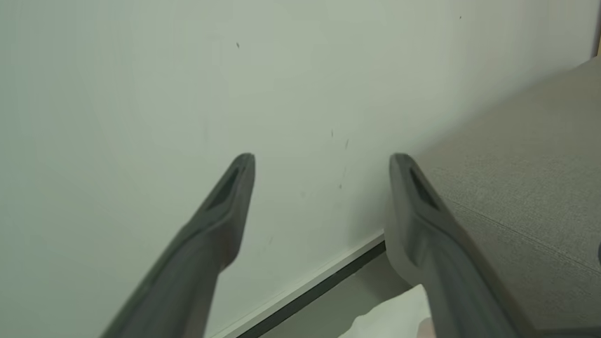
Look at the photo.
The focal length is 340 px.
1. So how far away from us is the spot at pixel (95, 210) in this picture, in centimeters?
50.0
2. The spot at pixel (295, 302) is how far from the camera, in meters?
0.773
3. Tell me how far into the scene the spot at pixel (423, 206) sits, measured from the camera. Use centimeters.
10.0
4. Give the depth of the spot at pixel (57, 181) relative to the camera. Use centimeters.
46.3
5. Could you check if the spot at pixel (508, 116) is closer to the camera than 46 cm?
no
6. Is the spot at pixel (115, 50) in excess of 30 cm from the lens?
yes
